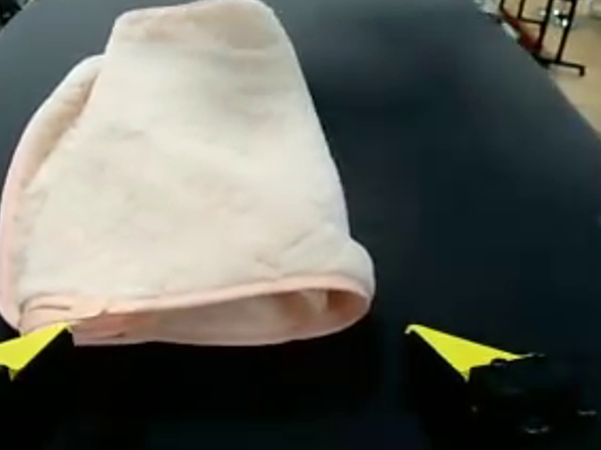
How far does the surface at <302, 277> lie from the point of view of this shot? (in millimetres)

180 mm

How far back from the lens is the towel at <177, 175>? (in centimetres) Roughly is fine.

24 cm

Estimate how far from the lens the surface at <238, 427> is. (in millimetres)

191 mm

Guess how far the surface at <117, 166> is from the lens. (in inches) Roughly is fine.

10 in

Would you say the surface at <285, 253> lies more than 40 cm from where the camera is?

no

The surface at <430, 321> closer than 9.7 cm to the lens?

no

